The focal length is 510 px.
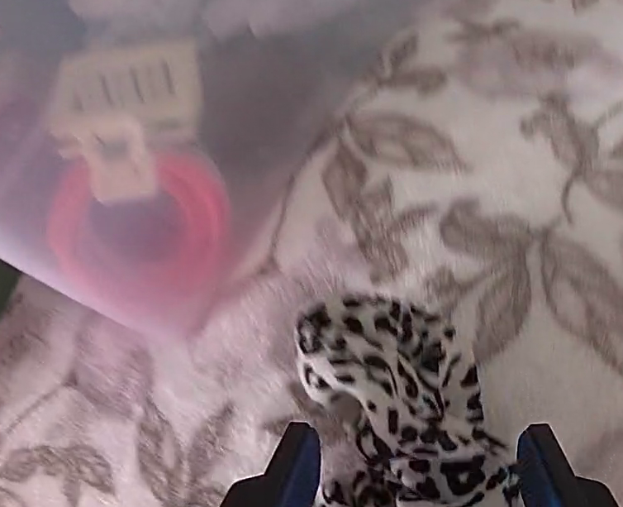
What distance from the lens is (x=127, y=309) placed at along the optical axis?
0.170 m

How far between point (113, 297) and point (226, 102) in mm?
75

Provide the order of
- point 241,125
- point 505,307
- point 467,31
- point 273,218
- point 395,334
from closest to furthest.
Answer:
1. point 395,334
2. point 505,307
3. point 241,125
4. point 273,218
5. point 467,31

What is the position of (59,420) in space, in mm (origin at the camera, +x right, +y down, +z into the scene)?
(-114, 69, 197)

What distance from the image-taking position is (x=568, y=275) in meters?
0.148

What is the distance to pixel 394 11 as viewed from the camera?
9.39 inches

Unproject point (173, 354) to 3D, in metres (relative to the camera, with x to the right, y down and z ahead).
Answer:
(-0.055, 0.038, 0.190)

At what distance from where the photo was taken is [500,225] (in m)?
0.167

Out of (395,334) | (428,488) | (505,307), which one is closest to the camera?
(428,488)

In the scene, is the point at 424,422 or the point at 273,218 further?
the point at 273,218

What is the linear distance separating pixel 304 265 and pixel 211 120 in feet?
0.206

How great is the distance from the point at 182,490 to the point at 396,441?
9.4 cm

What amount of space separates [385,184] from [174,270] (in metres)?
0.085

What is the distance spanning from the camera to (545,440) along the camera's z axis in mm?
97

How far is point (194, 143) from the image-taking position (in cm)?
16.5

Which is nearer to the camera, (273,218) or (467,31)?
(273,218)

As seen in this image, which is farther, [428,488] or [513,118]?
[513,118]

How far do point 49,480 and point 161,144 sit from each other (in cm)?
14.7

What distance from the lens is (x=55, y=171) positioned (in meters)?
0.122

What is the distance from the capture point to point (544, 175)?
0.171 meters

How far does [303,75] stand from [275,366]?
0.115 metres

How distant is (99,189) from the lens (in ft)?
0.451

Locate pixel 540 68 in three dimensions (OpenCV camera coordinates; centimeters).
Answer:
(9.8, -8.6, 20.1)
